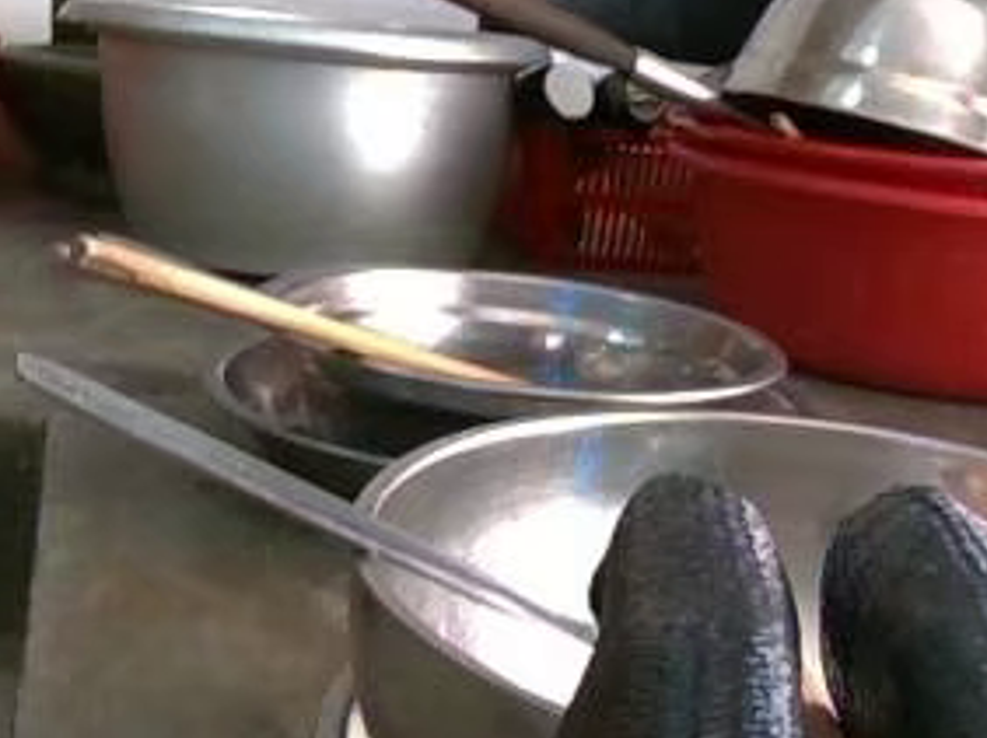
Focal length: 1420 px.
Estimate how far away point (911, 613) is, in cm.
7.8
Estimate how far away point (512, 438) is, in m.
0.254
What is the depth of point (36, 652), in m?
0.294
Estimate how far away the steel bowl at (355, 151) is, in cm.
68.5
